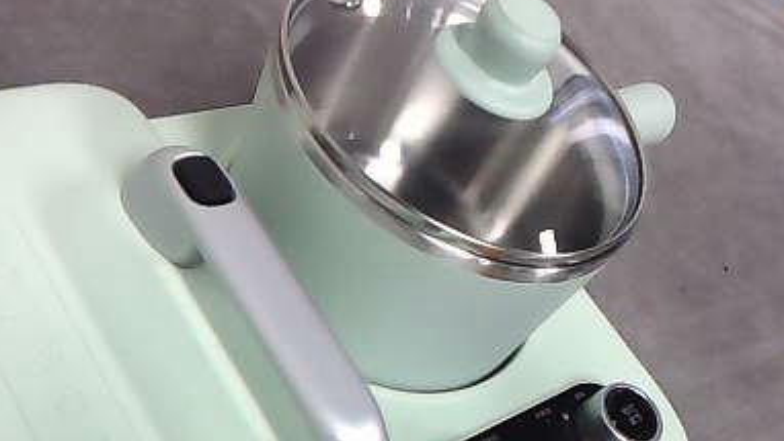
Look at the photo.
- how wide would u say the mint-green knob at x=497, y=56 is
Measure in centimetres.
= 4.1
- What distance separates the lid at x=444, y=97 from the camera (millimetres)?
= 334
